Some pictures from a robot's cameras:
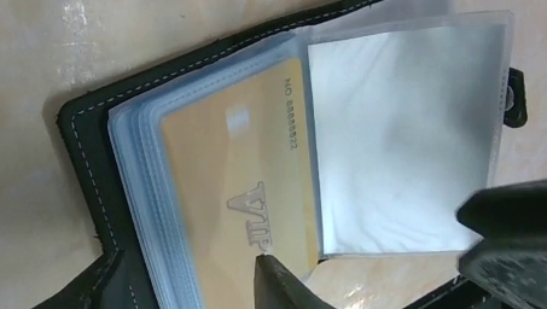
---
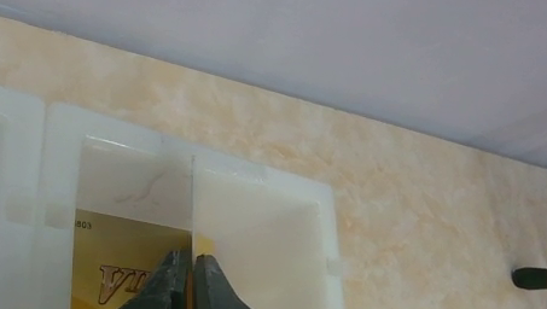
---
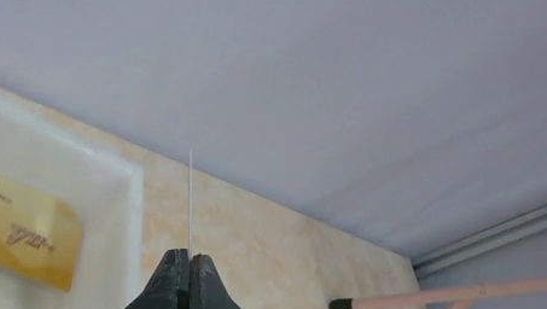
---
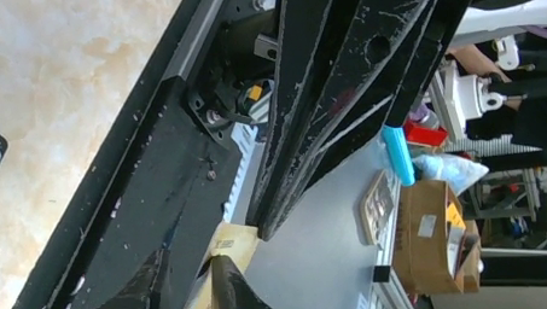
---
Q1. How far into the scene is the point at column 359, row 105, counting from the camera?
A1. The point at column 359, row 105 lies at roughly 22.0 centimetres from the camera.

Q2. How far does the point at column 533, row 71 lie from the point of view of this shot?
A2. The camera sees the point at column 533, row 71 at a depth of 141.3 centimetres.

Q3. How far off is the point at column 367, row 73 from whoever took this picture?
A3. The camera sees the point at column 367, row 73 at a depth of 19.0 centimetres.

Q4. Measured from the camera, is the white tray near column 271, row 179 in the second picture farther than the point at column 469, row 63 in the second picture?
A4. no

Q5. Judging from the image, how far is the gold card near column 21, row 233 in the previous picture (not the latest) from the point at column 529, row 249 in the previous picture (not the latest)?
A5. Measured in 3D, the distance from the gold card near column 21, row 233 in the previous picture (not the latest) to the point at column 529, row 249 in the previous picture (not the latest) is 73.3 centimetres.

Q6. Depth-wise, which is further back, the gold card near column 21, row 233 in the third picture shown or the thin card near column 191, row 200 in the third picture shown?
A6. Measured from the camera, the farther of the gold card near column 21, row 233 in the third picture shown and the thin card near column 191, row 200 in the third picture shown is the thin card.

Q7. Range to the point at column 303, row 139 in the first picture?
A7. Measured from the camera, the point at column 303, row 139 in the first picture is 18.3 centimetres away.

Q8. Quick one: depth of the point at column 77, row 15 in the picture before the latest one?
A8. The photo places the point at column 77, row 15 in the picture before the latest one at a depth of 36.3 centimetres.

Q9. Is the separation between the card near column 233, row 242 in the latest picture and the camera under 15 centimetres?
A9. no

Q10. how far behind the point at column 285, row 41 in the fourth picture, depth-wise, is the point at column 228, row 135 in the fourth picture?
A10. Taking the point at column 285, row 41 in the fourth picture as the reference, the point at column 228, row 135 in the fourth picture is farther away by 30.8 centimetres.

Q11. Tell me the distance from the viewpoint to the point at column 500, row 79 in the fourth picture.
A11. The point at column 500, row 79 in the fourth picture appears at a camera distance of 145.4 centimetres.

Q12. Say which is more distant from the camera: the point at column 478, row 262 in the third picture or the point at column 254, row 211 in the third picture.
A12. When the point at column 478, row 262 in the third picture and the point at column 254, row 211 in the third picture are compared by camera distance, the farther is the point at column 478, row 262 in the third picture.

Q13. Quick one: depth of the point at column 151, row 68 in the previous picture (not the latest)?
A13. The photo places the point at column 151, row 68 in the previous picture (not the latest) at a depth of 42.2 centimetres.

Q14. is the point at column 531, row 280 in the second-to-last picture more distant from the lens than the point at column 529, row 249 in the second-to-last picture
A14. no

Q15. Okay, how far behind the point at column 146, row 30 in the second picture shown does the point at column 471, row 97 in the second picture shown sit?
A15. Depth-wise, the point at column 471, row 97 in the second picture shown exceeds the point at column 146, row 30 in the second picture shown by 16.4 centimetres.

